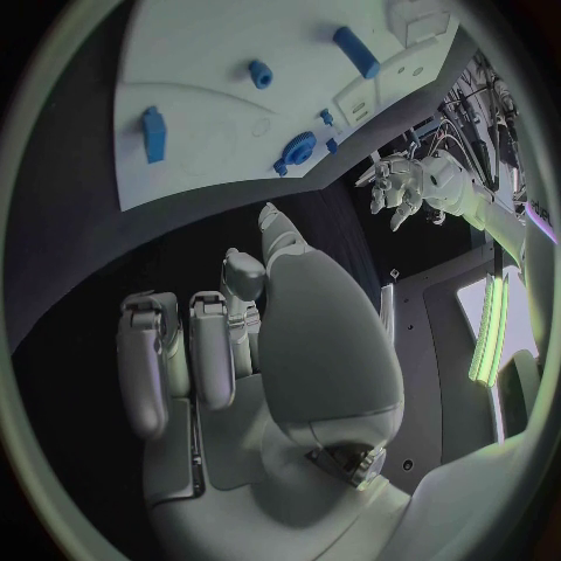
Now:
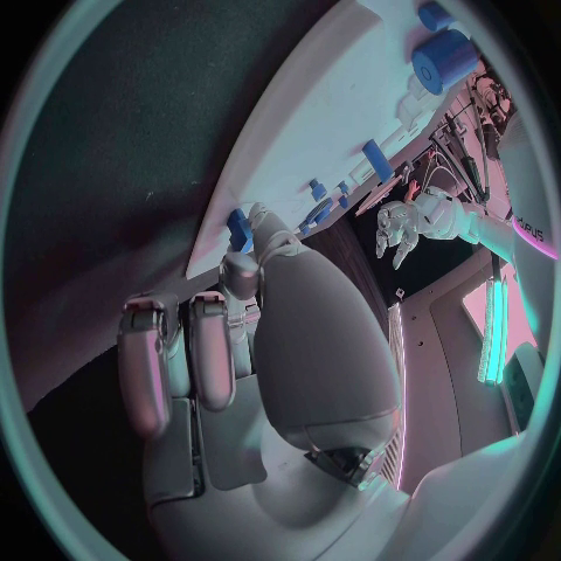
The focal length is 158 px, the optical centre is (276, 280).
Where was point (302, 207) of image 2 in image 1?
[268, 130]
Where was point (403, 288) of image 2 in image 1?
[398, 269]
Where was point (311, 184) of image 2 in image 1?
[253, 67]
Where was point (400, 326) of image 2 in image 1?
[391, 308]
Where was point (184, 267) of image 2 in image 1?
[115, 199]
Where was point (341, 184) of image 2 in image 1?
[324, 113]
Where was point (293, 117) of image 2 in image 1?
out of view
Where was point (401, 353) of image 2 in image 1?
[391, 335]
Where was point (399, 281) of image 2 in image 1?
[394, 261]
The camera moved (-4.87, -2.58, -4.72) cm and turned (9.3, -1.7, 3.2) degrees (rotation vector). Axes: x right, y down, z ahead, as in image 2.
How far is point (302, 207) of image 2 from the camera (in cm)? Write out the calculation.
Same point in image 1: (268, 130)
Lens distortion: too large to triangulate
Depth by eye ~ 22.0 cm
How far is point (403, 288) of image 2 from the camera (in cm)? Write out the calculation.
Same point in image 1: (398, 269)
Lens distortion: too large to triangulate
Depth by eye ~ 240.4 cm
